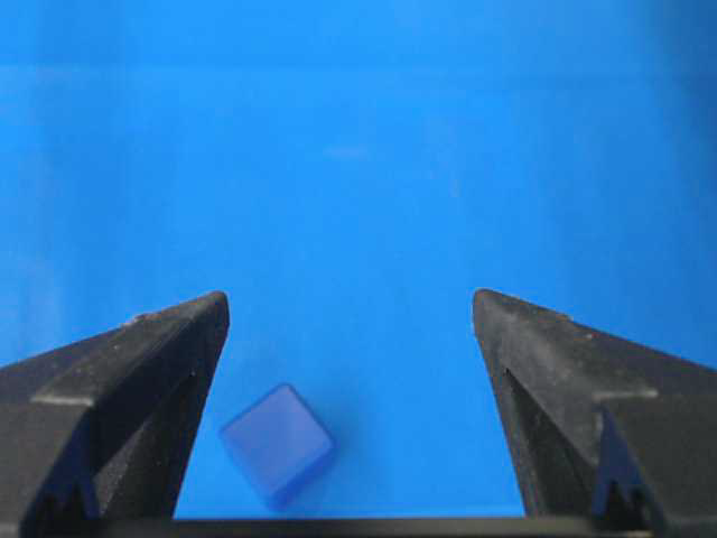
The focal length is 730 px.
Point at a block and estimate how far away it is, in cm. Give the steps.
Pixel: (276, 443)
Edge pixels: (250, 406), (308, 483)
Size in pixels = √((308 − 250)² + (483 − 406)²) = 96 px
Real size ≈ 4.7 cm
Depth = focal length × real size / size in pixels = 730 × 4.7 / 96 = 35.7 cm
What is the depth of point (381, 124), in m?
0.454
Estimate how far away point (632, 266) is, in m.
0.420
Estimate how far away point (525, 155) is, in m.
0.450
